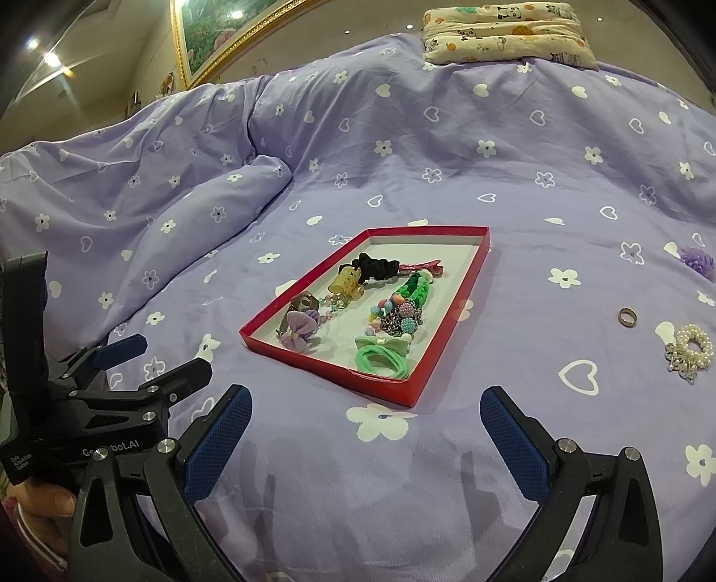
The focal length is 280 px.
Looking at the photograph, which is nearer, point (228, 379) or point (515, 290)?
point (228, 379)

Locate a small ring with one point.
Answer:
(628, 317)

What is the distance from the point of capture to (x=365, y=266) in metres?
0.340

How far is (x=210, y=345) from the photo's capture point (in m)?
0.291

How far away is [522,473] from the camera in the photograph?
0.211 ft

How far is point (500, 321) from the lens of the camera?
0.232 m

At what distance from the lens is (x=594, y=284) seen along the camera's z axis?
0.752ft

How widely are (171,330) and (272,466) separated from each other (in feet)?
1.135

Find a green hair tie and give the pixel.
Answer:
[384, 355]

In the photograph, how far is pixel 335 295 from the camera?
0.331m

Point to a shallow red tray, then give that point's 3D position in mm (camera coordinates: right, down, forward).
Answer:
[435, 344], at (54, 29, 201)

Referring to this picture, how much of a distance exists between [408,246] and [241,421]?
37.0 cm

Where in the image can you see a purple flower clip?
(698, 259)

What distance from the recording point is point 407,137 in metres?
0.534

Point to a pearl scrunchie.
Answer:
(687, 349)

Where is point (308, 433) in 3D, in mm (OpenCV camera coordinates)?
(-35, 80, 158)

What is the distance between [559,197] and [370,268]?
15.13 inches

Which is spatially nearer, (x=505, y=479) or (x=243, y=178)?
(x=505, y=479)

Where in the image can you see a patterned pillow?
(505,33)

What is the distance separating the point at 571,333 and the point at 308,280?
319 mm

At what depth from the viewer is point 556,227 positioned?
33.1 cm

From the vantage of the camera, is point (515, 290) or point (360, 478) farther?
point (515, 290)

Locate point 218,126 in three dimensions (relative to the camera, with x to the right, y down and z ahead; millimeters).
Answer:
(-516, -641, 719)
